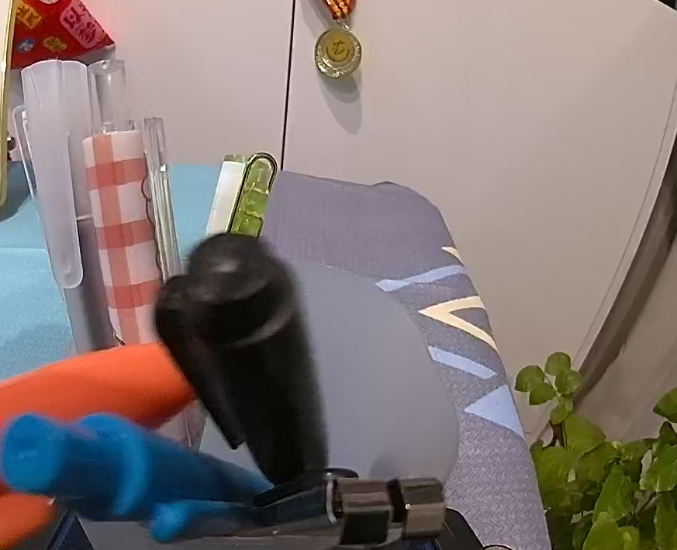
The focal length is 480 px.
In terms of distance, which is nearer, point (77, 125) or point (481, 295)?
point (77, 125)

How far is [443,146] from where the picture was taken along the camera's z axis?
0.58 m

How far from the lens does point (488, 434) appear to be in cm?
19.9

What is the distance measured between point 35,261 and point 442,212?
1.635ft

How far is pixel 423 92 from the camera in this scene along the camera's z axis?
1.809 feet

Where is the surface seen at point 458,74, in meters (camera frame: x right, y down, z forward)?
(0.153, -0.244, 0.536)

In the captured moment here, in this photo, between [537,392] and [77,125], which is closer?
[77,125]

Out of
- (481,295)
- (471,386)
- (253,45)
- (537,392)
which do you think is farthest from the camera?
(481,295)

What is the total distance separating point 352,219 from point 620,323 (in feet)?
1.89

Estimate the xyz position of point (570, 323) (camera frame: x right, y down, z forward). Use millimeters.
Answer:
(370, 63, 692)

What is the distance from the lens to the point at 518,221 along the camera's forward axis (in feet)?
2.04

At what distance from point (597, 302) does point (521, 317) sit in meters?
0.13

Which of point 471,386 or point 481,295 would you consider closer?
point 471,386

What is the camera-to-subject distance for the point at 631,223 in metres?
0.60

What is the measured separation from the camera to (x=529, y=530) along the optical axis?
0.16 meters

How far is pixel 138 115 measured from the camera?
0.58 m

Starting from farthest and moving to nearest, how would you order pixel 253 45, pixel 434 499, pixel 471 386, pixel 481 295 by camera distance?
pixel 481 295 → pixel 253 45 → pixel 471 386 → pixel 434 499

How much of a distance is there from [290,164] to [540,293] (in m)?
0.40

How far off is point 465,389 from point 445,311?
62mm

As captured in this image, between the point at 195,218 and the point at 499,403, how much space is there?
0.24 meters

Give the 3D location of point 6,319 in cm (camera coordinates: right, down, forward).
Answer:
(-17.3, 1.9, 20.8)

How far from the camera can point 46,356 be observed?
0.19 m

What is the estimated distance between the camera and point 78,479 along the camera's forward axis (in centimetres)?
3.3
